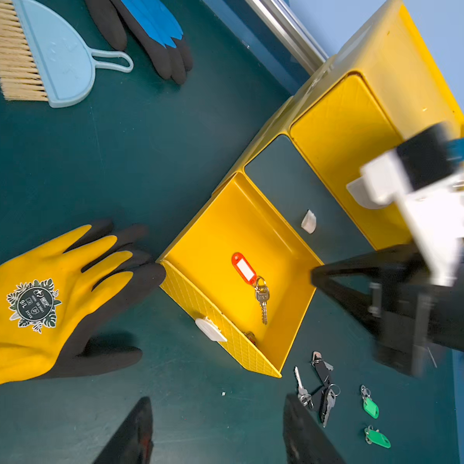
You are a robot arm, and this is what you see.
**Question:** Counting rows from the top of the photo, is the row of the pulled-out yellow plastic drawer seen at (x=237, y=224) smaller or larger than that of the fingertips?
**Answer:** smaller

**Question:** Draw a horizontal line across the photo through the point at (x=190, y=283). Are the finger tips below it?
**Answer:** yes

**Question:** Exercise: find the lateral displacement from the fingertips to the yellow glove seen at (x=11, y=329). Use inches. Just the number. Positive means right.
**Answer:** -6.5

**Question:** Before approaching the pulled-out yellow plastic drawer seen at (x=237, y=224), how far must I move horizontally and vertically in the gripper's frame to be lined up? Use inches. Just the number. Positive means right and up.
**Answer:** [1.1, -2.2]

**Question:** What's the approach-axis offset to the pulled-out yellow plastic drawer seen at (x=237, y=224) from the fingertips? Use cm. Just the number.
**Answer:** 28.6

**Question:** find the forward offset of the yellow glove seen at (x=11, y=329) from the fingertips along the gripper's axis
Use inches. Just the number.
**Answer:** 3.7

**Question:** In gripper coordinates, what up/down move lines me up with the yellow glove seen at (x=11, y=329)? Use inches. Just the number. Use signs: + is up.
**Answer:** -2.3

